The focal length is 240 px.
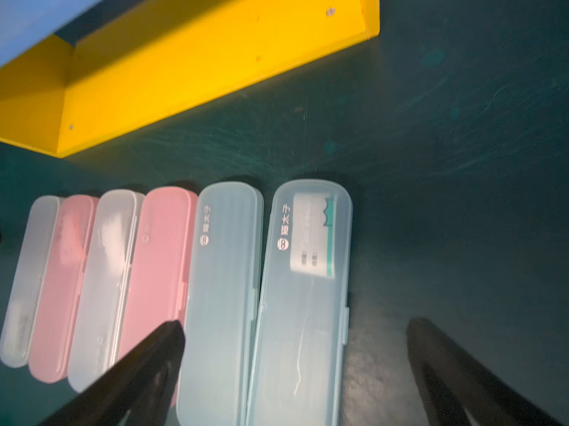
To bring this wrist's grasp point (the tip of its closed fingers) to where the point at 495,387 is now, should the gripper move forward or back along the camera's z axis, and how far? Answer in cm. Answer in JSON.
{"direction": "back", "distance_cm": 3.4}

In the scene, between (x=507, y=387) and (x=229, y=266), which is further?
(x=229, y=266)

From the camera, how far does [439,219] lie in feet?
0.637

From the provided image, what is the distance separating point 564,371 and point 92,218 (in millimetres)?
487

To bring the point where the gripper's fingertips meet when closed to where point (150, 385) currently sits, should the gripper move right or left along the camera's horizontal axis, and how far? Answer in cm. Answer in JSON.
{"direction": "left", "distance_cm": 4.7}

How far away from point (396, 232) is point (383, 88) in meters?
0.129

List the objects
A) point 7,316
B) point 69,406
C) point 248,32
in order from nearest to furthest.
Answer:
point 69,406 → point 248,32 → point 7,316

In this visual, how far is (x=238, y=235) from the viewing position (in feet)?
0.803

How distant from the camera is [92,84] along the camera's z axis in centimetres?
38.4

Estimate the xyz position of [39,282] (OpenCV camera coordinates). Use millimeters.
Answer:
(-341, 90, 346)

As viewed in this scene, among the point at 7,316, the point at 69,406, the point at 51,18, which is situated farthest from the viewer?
the point at 7,316

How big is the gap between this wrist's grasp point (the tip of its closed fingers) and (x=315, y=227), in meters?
0.125

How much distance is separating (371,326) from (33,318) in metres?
0.436

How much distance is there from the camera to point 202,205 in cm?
26.3

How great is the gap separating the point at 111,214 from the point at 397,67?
0.369 metres

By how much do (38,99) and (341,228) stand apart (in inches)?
19.63

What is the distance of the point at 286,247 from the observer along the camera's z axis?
225 mm

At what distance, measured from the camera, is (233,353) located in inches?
9.04

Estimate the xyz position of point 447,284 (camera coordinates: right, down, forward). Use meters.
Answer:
(0.128, 0.052, 0.187)

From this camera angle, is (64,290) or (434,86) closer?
(434,86)

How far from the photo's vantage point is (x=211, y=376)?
0.765ft

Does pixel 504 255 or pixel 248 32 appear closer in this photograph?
pixel 504 255

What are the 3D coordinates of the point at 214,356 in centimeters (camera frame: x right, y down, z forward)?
(-6.6, 12.6, 23.5)

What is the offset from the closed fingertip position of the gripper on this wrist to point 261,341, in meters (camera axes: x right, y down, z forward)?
(-0.023, 0.062, 0.125)

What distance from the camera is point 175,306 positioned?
0.857 feet

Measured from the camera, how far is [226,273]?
244 millimetres

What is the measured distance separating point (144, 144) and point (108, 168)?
0.071 m
